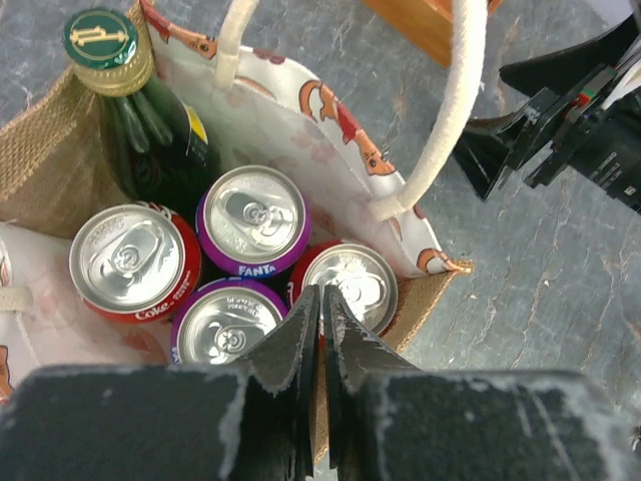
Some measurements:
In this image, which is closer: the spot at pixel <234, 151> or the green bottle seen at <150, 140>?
green bottle seen at <150, 140>

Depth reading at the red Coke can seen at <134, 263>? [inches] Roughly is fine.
8

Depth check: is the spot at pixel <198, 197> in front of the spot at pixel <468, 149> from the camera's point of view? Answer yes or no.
Yes.

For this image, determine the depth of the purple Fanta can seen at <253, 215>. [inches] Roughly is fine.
8

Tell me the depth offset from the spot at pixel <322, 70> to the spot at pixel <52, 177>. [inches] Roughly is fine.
-7

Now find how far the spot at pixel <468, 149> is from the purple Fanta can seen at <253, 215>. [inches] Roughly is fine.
7

